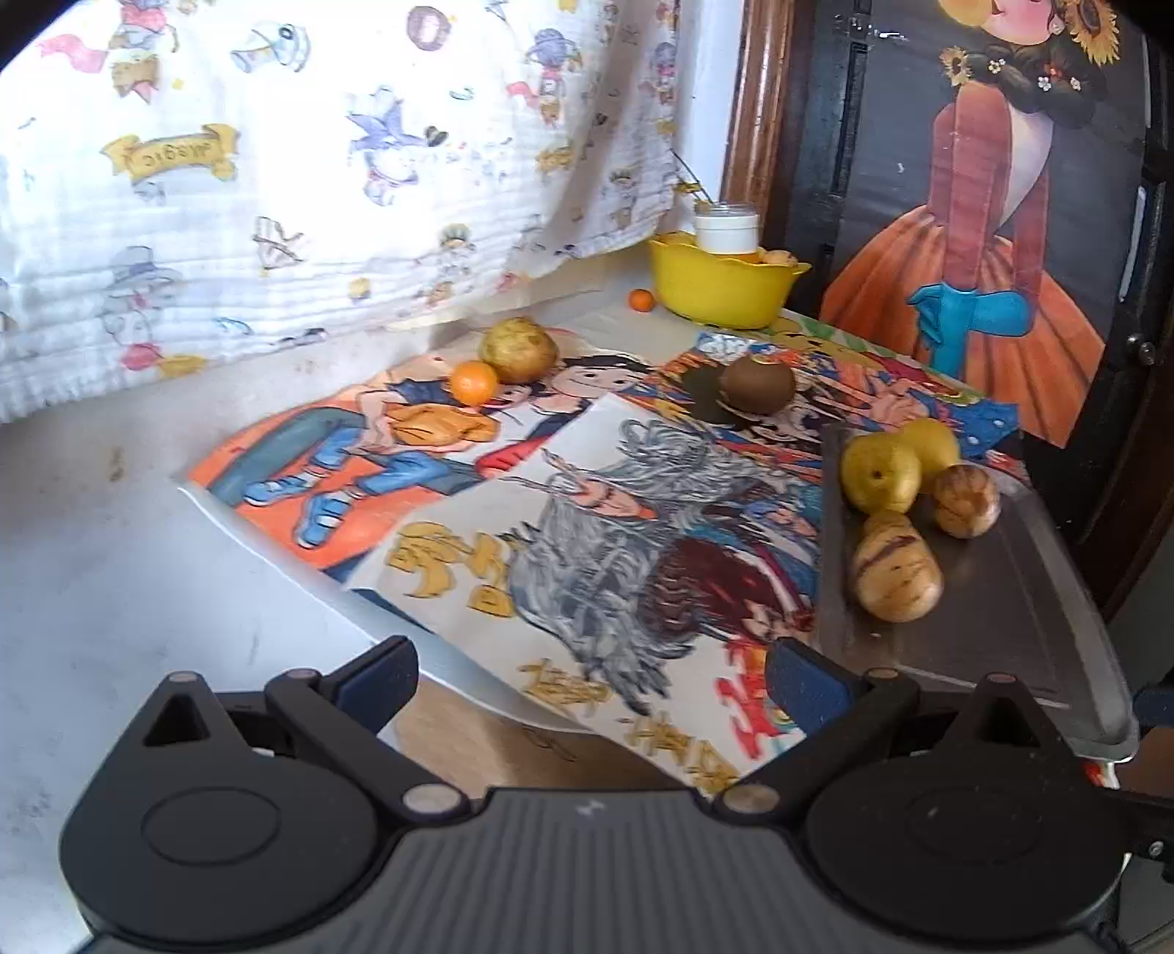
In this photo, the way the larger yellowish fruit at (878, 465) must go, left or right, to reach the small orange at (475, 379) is left.
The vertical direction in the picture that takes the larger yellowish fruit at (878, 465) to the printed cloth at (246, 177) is up.
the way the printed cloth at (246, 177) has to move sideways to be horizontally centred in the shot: right.
